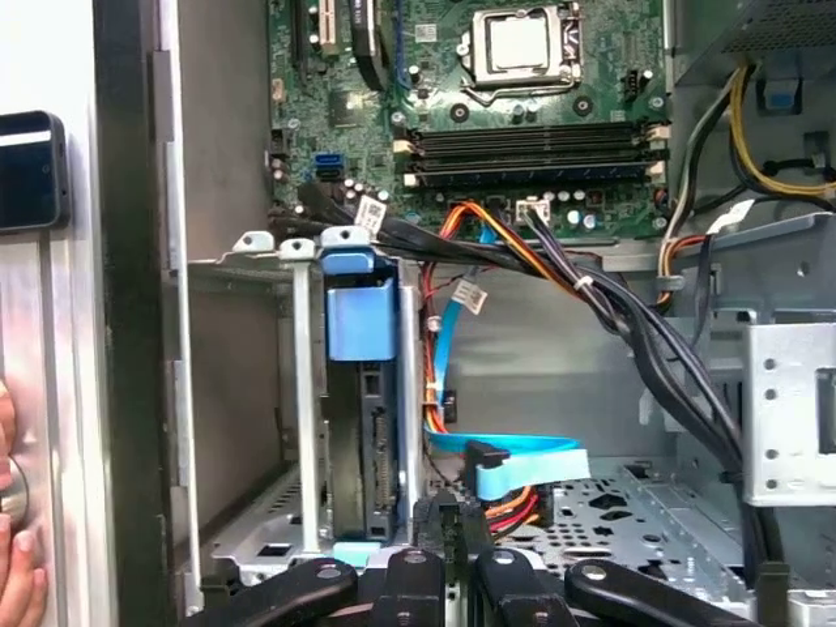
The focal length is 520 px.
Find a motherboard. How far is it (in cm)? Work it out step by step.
Location: (422, 107)
Edge pixels: (272, 120), (668, 120)
Size in the image = 668 - 272 = 396 px
Actual size ≈ 24.1 cm
Distance from the camera = focal length · actual size / size in the image = 520 · 24.1 / 396 = 31.6 cm
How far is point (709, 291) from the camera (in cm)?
24.7
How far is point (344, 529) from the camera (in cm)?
19.0
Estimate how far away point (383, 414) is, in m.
0.192
